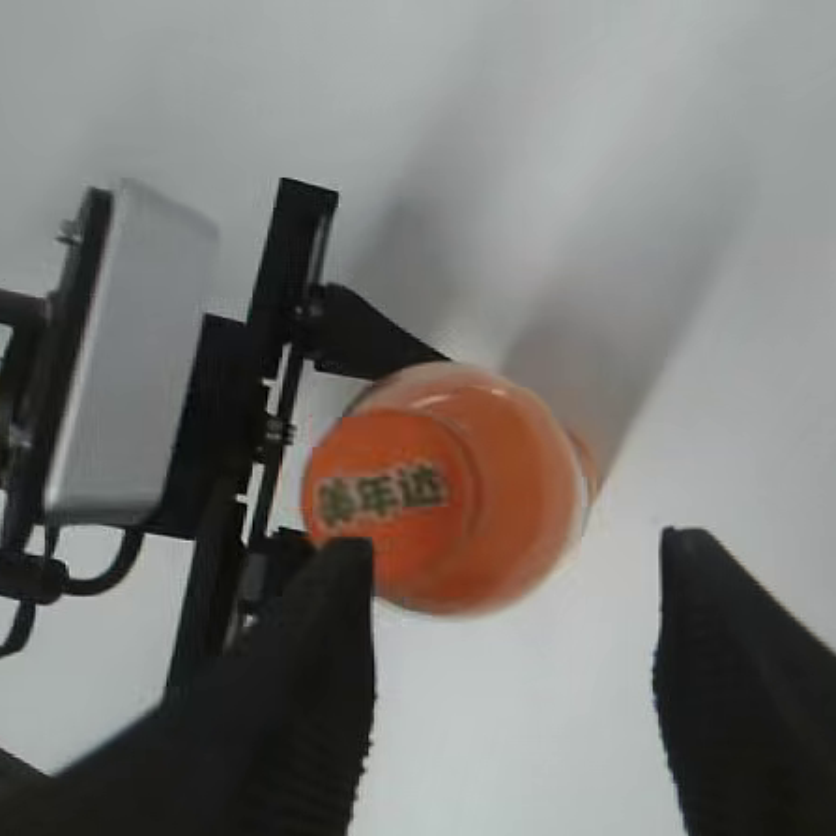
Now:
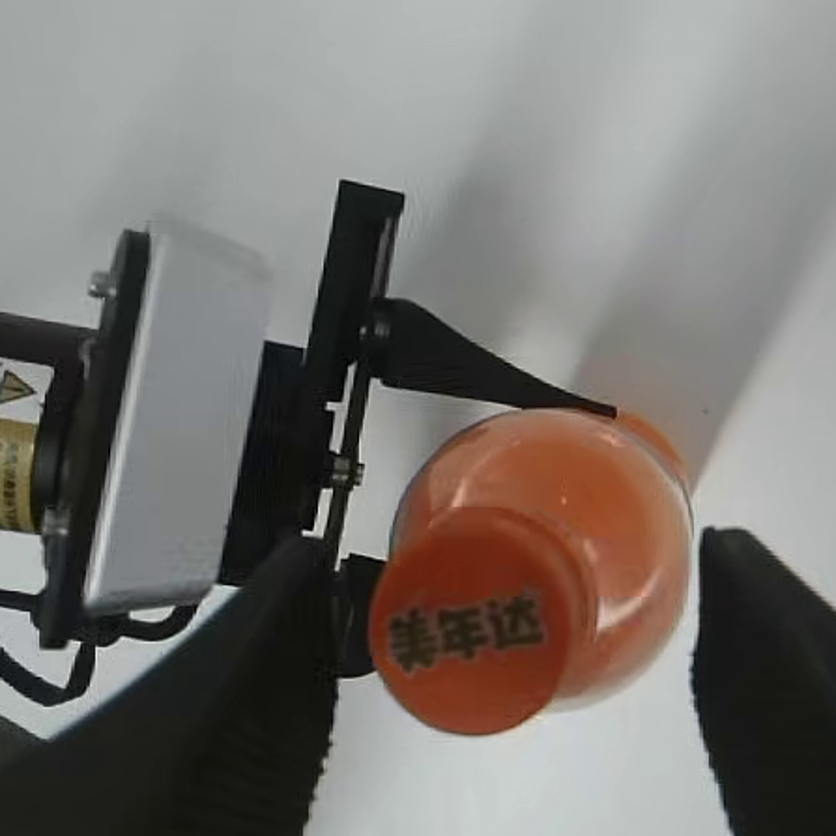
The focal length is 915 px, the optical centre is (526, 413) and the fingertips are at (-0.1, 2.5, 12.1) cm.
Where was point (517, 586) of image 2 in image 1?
[422, 459]
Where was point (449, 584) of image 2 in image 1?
[367, 457]
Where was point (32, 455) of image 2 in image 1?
out of view
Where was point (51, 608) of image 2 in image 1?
[14, 511]
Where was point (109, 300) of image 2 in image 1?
[73, 246]
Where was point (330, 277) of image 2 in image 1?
[268, 263]
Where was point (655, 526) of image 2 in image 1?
[549, 466]
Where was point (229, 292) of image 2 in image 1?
[182, 245]
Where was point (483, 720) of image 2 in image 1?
[392, 567]
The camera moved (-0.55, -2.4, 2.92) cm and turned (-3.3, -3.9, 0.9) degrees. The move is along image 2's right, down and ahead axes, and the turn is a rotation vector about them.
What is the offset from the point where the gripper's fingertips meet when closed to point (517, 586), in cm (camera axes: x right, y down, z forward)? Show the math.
Match in image 1: (422, 459)
Lens distortion: small
Without the rotation = (422, 459) rotated by (3.3, 3.9, -0.9) degrees = (485, 407)
Disparity in y = 407 - 586 = -179 px
Pixels from centre = 407 - 413 = -6 px
Depth = (focal length · move down - pixels from centre · move ahead) / disparity = (915 · (-2.4) - (-6) · 2.92) / (-179) = (-2196 - (-17.52)) / (-179) = -2178.48 / (-179) = 12.2 cm
Right of the camera = (x - centre x) · depth / focal length = (517 - 526) · 12.2 / 915 = -0.1 cm
Down from the camera = (y - centre y) · depth / focal length = (586 - 413) · 12.2 / 915 = 2.3 cm
Offset = (right, down, depth) - fingertips = (-0.1, 2.3, 12.2) - (-0.1, 2.5, 12.1) = (0.0, -0.2, 0.1) cm
Would closing now pinch that exact spot? yes
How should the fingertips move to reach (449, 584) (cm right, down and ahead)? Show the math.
Match in image 1: (367, 457)
Lens distortion: small
Without the rotation = (367, 457) rotated by (3.3, 3.9, -0.9) degrees = (431, 406)
Disparity in y = 406 - 584 = -178 px
Pixels from centre = 406 - 413 = -7 px
Depth = (focal length · move down - pixels from centre · move ahead) / disparity = (915 · (-2.4) - (-7) · 2.92) / (-178) = (-2196 - (-20.44)) / (-178) = -2175.56 / (-178) = 12.2 cm
Right of the camera = (x - centre x) · depth / focal length = (449 - 526) · 12.2 / 915 = -1.0 cm
Down from the camera = (y - centre y) · depth / focal length = (584 - 413) · 12.2 / 915 = 2.3 cm
Offset = (right, down, depth) - fingertips = (-1.0, 2.3, 12.2) - (-0.1, 2.5, 12.1) = (-0.9, -0.2, 0.1) cm
Would closing now pinch that exact spot? yes
